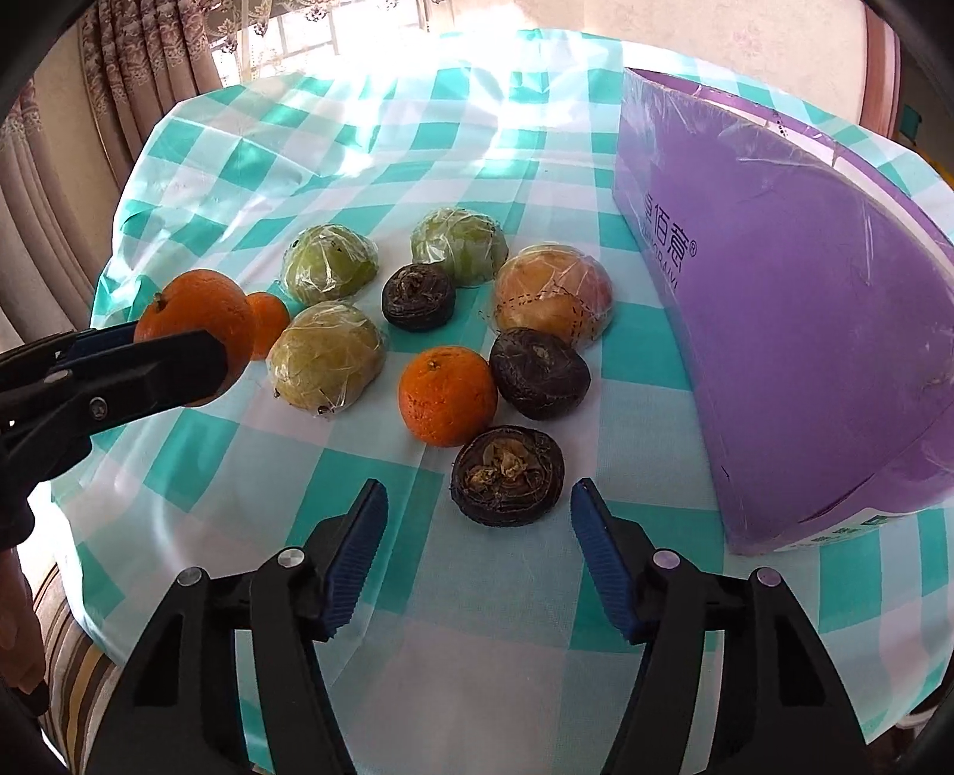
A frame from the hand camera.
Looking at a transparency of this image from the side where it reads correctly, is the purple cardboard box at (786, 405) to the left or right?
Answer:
Right.
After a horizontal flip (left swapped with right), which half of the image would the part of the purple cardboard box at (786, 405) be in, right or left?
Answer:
Left.
